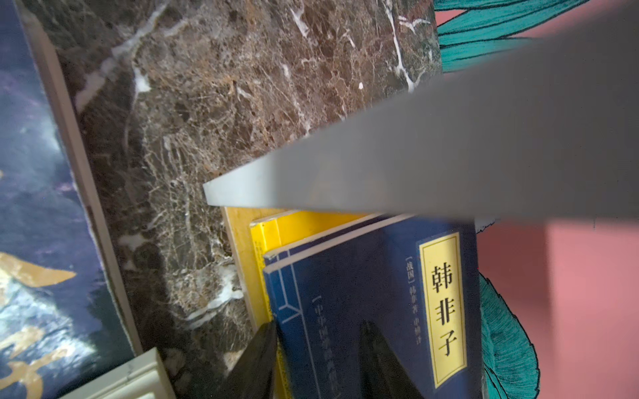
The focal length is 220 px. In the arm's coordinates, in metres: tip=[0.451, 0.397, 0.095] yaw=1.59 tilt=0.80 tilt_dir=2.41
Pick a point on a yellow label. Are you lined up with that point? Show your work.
Yellow label: pixel (444, 309)
Where the gripper would land if lowered vertically: (310, 333)
Gap right in the picture ≈ 0.092 m
Gap up in the picture ≈ -0.006 m, after correcting for the viewing angle (in raw pixels, the point is above the landing spot)
Picture right, in the arm's axes = (cos(yaw), sin(yaw)) = (cos(1.59), sin(1.59)) = (-0.019, 1.000)
Picture up, in the arm's axes = (-sin(yaw), cos(yaw)) = (-1.000, -0.019)
Move = gap right × picture right + gap up × picture up = 0.092 × (-0.019, 1.000) + (-0.006) × (-1.000, -0.019) = (0.004, 0.092) m
Target = tip + move = (0.451, 0.397) + (0.004, 0.092) = (0.455, 0.489) m
Distance to move = √(0.004² + 0.092²) = 0.092 m
Lined up (within 0.02 m)? 0.092 ≥ 0.02, so no
